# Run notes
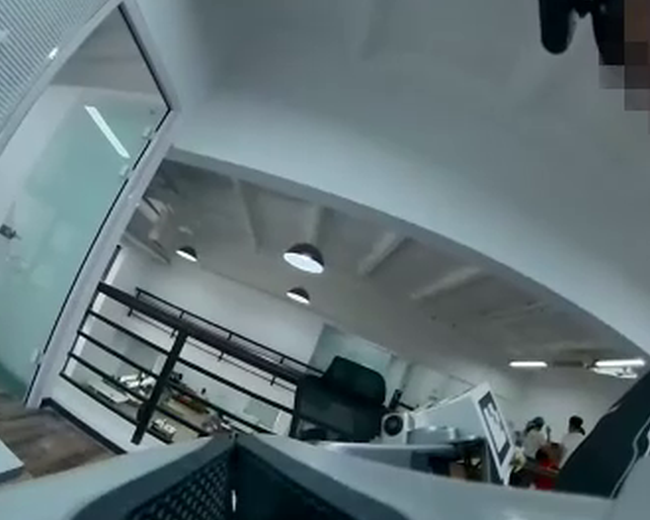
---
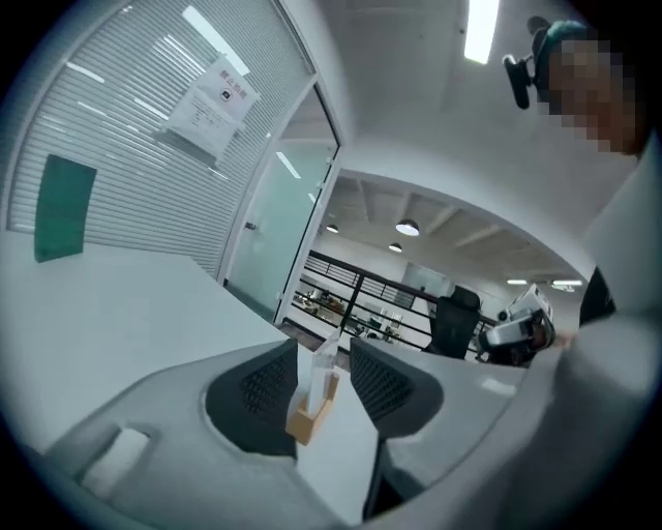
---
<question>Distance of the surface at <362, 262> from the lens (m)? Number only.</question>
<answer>5.80</answer>
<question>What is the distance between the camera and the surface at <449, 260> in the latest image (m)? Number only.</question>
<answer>4.98</answer>
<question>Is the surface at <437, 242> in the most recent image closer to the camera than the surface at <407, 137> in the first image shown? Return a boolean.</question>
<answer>false</answer>
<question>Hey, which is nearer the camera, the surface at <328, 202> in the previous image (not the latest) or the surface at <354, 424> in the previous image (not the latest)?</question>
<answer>surface at <354, 424> in the previous image (not the latest)</answer>
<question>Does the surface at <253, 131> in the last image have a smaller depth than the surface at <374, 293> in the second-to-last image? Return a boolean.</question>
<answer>true</answer>
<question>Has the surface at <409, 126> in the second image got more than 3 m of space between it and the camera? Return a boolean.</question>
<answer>false</answer>
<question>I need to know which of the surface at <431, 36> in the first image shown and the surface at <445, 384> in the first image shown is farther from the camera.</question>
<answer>surface at <445, 384> in the first image shown</answer>
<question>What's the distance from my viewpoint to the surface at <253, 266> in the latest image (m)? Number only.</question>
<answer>1.90</answer>
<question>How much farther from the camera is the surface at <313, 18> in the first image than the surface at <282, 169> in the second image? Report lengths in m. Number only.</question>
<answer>0.34</answer>
